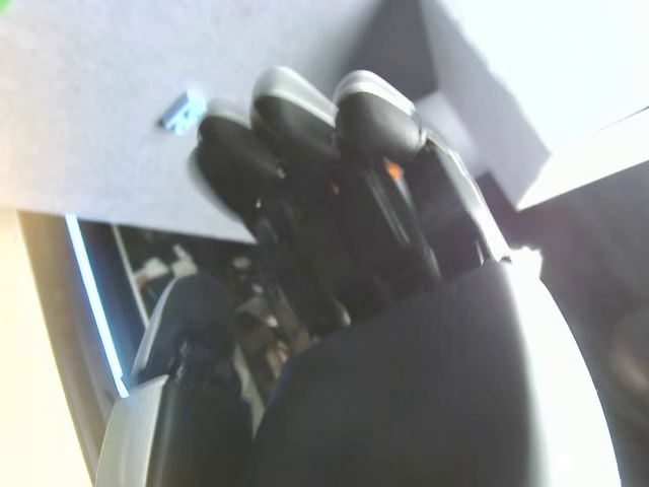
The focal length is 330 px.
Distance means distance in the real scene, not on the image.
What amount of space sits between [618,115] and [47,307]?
0.621 m

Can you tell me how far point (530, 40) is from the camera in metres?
0.191

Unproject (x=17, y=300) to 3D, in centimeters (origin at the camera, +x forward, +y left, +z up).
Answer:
(41.5, 41.9, -5.3)

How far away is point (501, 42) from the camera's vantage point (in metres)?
0.198

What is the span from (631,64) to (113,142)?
0.339 metres

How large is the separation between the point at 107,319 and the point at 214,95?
41.4 cm

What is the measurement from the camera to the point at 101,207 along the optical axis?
1.032 feet

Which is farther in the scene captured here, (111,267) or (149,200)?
(111,267)

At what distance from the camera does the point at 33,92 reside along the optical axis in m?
0.194

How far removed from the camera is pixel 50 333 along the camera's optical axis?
0.428 m

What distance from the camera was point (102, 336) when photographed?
48.0 centimetres

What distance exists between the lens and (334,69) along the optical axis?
28.9cm

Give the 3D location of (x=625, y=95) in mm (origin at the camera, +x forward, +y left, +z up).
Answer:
(171, -145, 85)

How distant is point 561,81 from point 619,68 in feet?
0.091

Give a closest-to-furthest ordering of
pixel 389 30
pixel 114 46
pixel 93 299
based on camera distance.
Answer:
pixel 114 46 < pixel 389 30 < pixel 93 299

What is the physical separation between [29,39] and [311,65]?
178 mm

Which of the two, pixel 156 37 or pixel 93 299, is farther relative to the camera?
pixel 93 299

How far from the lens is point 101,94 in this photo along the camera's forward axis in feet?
0.709

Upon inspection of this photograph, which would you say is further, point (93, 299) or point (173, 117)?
point (93, 299)

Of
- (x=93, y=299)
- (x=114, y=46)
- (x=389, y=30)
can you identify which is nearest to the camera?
(x=114, y=46)

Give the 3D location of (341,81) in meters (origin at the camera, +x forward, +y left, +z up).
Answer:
(0.305, 0.005, 0.162)

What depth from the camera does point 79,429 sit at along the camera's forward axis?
0.396 meters

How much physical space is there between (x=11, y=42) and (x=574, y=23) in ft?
0.995
